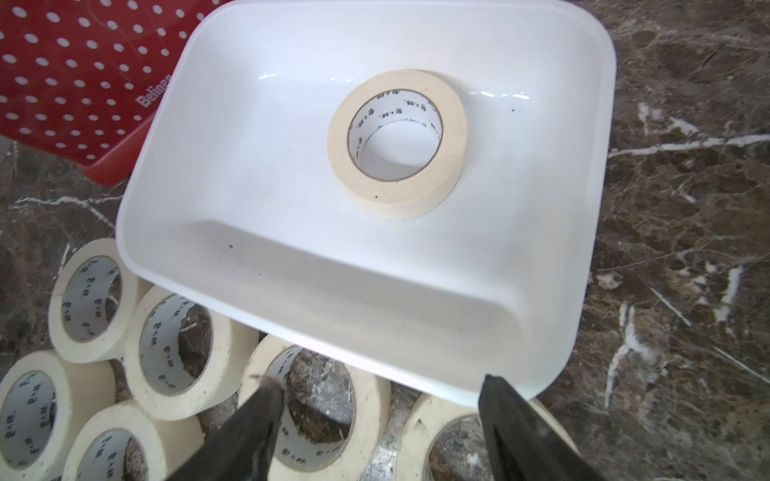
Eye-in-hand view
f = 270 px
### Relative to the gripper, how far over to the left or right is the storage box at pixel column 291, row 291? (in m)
Left: 0.088 m.

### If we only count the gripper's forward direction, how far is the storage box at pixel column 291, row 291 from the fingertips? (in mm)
Roughly 142 mm.

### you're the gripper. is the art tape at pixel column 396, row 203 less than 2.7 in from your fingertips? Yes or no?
No.

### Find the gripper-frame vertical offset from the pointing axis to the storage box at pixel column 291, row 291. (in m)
Down: 0.066 m.

